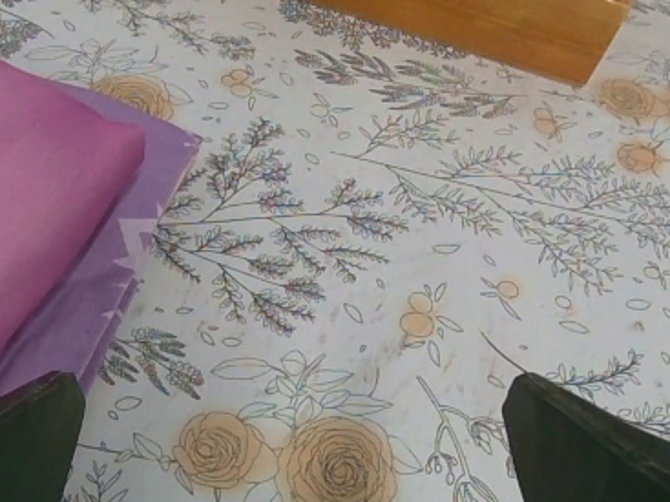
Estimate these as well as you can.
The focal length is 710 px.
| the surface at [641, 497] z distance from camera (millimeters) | 93 |
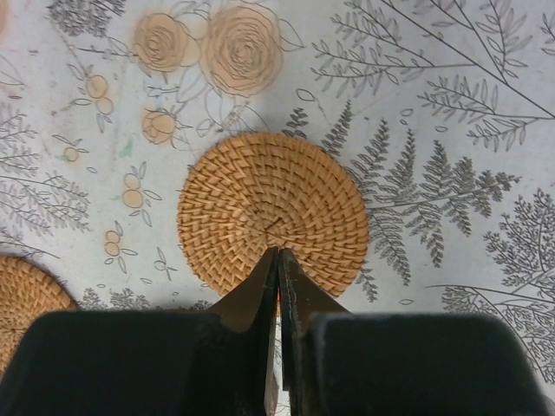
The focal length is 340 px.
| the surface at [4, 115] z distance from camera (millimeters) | 190 |
